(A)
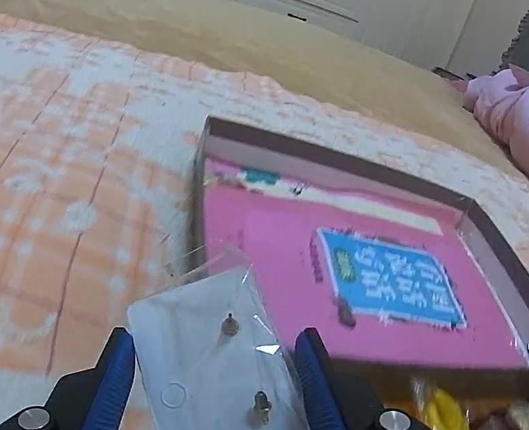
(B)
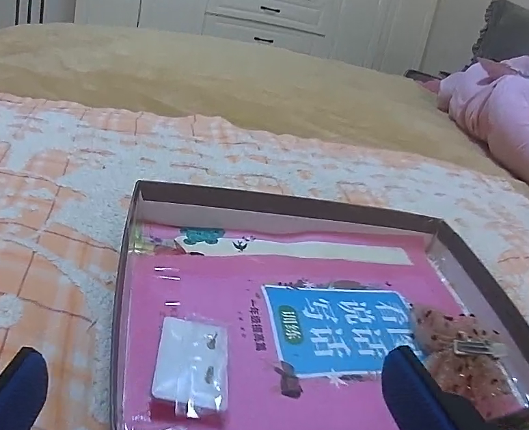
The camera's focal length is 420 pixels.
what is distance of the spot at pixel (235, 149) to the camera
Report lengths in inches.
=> 19.9 inches
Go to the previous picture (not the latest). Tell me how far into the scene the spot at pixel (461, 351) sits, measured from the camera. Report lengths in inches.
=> 10.7 inches
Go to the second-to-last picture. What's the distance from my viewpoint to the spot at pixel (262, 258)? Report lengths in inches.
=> 10.8 inches
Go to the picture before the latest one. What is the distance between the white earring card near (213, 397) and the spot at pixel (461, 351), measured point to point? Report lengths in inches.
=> 9.4 inches
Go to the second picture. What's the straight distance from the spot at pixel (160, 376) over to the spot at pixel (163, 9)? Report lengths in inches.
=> 99.7 inches
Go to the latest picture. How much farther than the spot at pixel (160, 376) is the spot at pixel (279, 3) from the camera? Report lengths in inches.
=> 87.4 inches
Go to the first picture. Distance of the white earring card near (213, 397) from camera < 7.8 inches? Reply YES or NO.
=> YES
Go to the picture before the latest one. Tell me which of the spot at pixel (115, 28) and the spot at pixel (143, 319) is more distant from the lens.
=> the spot at pixel (115, 28)
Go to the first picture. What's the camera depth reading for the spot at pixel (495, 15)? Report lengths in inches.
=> 90.3 inches
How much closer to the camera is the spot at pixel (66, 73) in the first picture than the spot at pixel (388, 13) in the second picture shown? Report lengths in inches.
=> 84.9 inches
